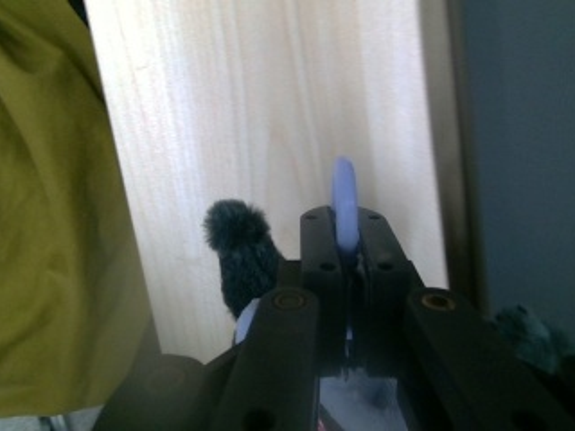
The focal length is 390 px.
Can you tell if the spot at pixel [128, 358] is closer to the camera than the spot at pixel [441, 119]? (yes/no) no
What depth would a depth sensor at the camera report for the spot at pixel [532, 291]? 14.5 cm
Could you estimate how far the spot at pixel [178, 146] is from the camera? 16.6 cm
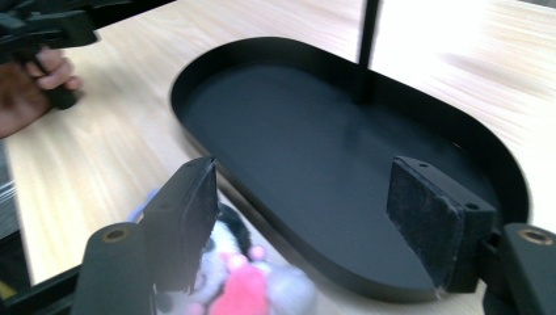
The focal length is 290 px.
Can you tell if the spot at pixel [113, 167] is closer to the camera than the spot at pixel [493, 167]? (yes/no) no
What depth would a depth sensor at the camera report for the spot at pixel [203, 82]? 30.8 cm
Could you estimate how far the spot at pixel [134, 57] is from the camera? 36.5 cm
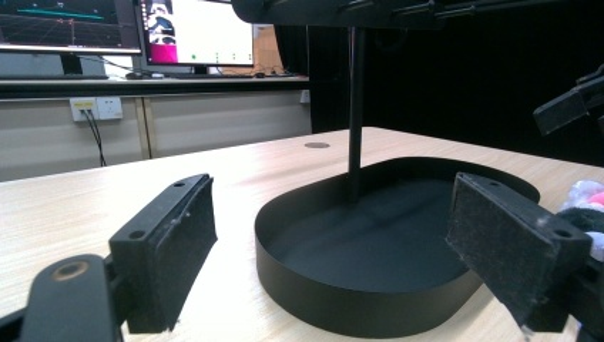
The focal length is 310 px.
Can you tell if the spot at pixel [523, 170] is closer to the camera than the spot at pixel [379, 268]? (yes/no) no
What depth would a depth sensor at the camera report for the spot at pixel [90, 213]? 31.4 cm
Could you estimate how far the spot at pixel [436, 187] is from the camera? 36.7 cm
